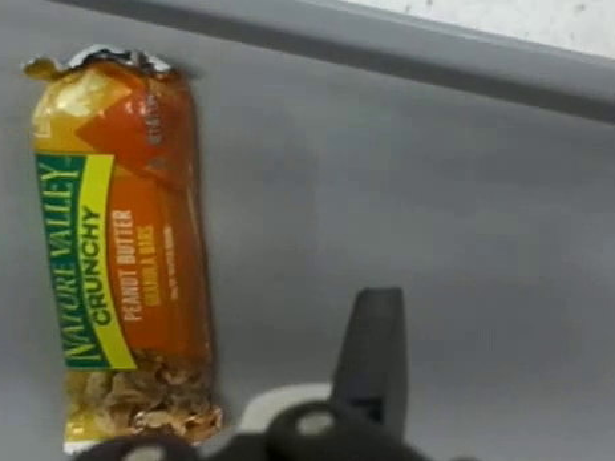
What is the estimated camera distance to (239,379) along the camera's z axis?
32.6cm

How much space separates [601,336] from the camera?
11.56 inches

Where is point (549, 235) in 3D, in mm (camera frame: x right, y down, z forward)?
(73, 2, 288)

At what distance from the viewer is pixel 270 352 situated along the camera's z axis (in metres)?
0.32

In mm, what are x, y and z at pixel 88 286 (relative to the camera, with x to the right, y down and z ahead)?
(-62, 16, 299)

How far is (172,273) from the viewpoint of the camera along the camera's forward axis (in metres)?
0.30

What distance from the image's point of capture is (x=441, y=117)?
28.5 centimetres

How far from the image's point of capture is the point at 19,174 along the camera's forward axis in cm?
32.1

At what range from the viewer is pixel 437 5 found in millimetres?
278

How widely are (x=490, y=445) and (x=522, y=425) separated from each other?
13 mm

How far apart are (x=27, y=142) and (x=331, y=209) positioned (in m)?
0.10

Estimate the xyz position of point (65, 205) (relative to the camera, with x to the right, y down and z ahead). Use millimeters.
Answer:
(-67, -7, 293)

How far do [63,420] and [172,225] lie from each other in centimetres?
9.1

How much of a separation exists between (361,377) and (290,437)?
0.02m

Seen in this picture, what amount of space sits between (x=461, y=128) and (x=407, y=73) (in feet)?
0.07

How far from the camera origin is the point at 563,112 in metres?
0.28

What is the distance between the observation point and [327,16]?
0.925 feet

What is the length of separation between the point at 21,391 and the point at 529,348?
16.9cm
